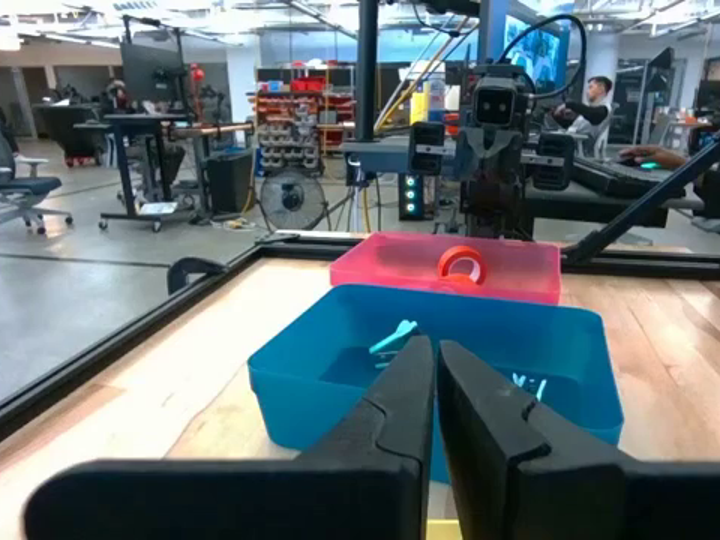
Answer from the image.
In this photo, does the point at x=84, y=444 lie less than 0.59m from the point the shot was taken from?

Yes.

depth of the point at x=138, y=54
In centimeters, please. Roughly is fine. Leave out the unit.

293

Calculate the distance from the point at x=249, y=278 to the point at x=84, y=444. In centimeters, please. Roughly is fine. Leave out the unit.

25

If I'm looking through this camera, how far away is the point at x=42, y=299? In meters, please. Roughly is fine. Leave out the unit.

2.39

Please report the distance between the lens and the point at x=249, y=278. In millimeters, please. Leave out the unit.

546

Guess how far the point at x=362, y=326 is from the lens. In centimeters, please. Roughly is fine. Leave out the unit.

43

